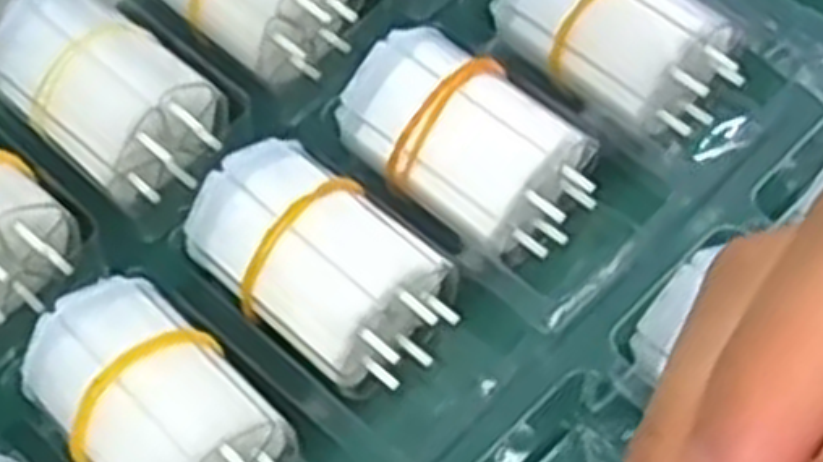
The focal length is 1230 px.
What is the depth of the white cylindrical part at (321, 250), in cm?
30.2
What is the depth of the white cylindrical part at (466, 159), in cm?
31.4
